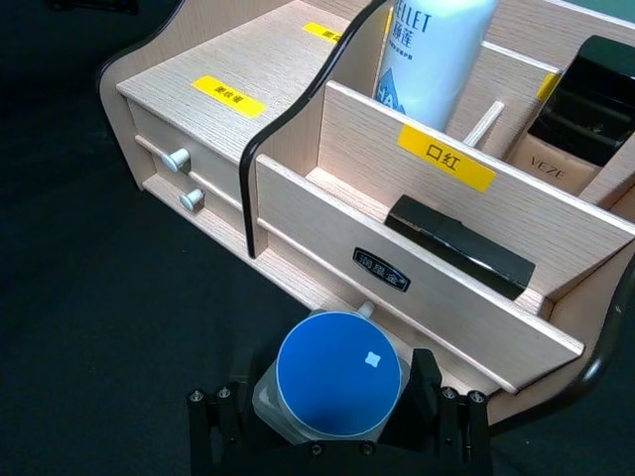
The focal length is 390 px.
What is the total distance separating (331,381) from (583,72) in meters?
0.17

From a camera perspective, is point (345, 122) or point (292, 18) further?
point (292, 18)

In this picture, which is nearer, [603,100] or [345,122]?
[603,100]

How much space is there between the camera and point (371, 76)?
245 mm

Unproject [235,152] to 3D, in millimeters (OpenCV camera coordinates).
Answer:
(-41, -45, 202)

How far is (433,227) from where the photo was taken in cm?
20.4

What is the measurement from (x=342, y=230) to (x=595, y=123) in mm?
119

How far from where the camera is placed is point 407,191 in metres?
0.22

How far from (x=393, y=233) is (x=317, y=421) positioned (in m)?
0.08

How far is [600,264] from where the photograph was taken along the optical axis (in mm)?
174

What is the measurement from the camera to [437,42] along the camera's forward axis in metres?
0.17

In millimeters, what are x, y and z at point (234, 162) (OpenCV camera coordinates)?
(-41, -39, 200)

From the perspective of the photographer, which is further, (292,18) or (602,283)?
(292,18)

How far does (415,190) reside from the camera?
0.21 meters

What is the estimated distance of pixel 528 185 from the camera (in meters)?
0.17

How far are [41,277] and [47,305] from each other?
22 millimetres

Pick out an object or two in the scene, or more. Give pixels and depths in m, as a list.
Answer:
- small blue-topped container [337,375]: 0.165 m

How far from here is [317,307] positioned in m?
0.24
